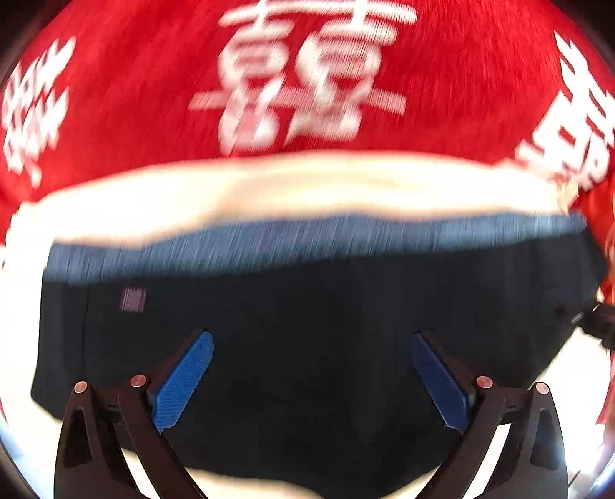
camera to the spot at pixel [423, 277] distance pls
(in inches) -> 7.1
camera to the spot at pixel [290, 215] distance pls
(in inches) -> 7.6
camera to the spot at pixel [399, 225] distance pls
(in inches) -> 7.6
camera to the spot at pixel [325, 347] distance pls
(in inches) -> 6.2
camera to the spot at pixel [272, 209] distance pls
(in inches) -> 7.6
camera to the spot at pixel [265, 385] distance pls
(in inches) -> 5.8
